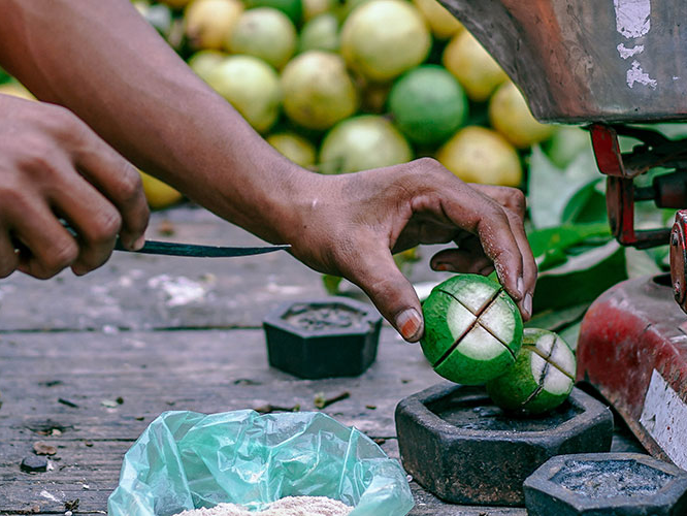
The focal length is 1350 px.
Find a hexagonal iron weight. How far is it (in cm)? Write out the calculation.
Pixel: (489, 442)
Edges: (397, 447), (613, 433)
Apparent size = √((613 - 397)² + (447 - 433)²) = 216 px
Physical size ≈ 10.6 cm
Depth = focal length × physical size / apparent size = 1350 × 10.6 / 216 = 66.2 cm
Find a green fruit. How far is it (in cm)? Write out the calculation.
Pixel: (470, 329)
Edges: (463, 273), (478, 383)
Apparent size = √((478 - 463)² + (383 - 273)²) = 111 px
Physical size ≈ 5.5 cm
Depth = focal length × physical size / apparent size = 1350 × 5.5 / 111 = 66.9 cm
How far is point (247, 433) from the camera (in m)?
0.725
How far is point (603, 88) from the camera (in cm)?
65.8
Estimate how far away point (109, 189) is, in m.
0.539
